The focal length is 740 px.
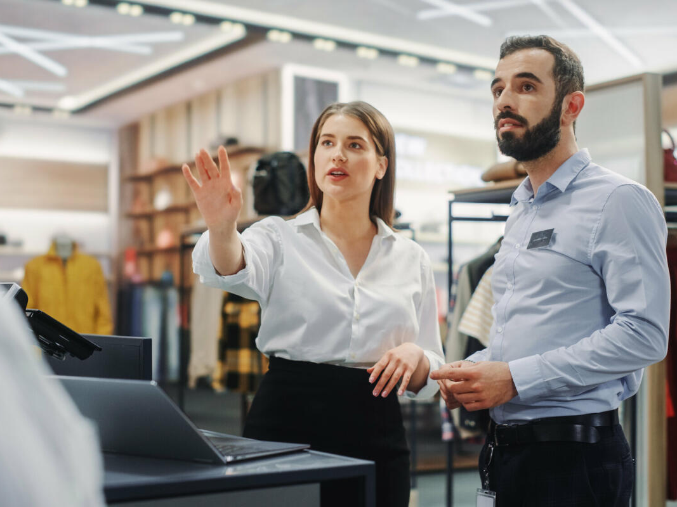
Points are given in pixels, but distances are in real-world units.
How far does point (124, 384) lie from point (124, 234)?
10.5 metres

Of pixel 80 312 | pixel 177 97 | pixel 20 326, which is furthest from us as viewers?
pixel 177 97

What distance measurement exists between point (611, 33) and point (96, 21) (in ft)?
15.8

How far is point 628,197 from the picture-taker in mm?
1573

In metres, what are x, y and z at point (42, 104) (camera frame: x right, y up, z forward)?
(-4.01, 2.03, 10.11)

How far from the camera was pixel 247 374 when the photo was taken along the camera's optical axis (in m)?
4.71

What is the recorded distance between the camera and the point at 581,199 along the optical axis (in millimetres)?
1644

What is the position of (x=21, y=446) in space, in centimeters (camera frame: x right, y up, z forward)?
(-28, -17, 66)

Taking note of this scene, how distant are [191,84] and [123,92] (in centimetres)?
93

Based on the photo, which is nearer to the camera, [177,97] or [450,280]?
[450,280]

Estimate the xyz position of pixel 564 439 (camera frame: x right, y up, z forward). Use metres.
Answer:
(0.48, -0.40, 1.57)

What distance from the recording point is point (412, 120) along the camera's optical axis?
29.7 feet

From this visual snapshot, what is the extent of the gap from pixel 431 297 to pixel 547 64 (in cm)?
71

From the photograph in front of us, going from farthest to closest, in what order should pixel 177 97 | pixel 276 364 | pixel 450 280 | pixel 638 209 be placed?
pixel 177 97
pixel 450 280
pixel 276 364
pixel 638 209

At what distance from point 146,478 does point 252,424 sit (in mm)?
883

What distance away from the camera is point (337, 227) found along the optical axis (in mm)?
2037

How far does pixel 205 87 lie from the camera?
9.26m

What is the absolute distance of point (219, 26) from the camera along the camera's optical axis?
6.84 meters

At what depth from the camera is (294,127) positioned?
26.2 feet

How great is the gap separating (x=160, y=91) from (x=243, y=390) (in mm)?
5752

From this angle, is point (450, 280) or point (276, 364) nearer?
point (276, 364)

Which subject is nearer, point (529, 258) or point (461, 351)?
point (529, 258)

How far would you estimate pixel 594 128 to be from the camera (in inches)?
134
